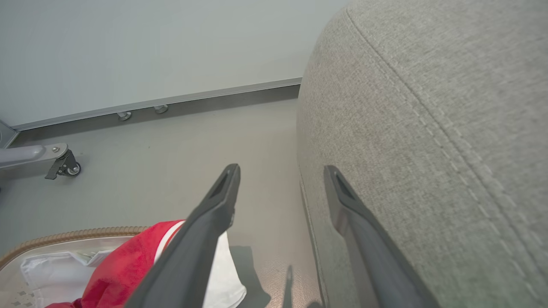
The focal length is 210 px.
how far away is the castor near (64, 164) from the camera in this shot From the viewpoint of this photo, the castor near (64, 164) is 47.6 cm away.
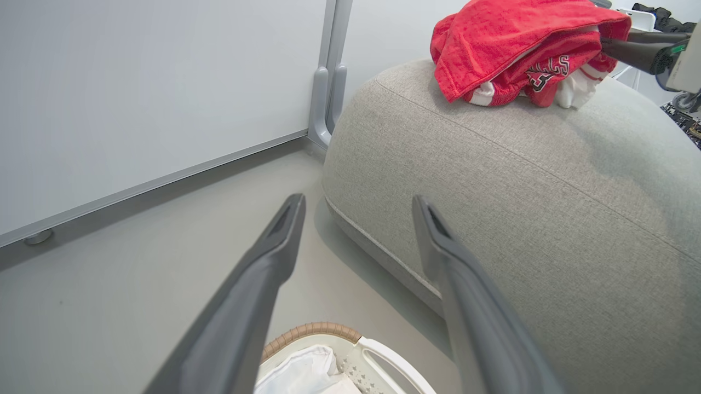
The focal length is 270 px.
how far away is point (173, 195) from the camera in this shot From the viewpoint of this photo, point (173, 195) is 52.5 cm away.
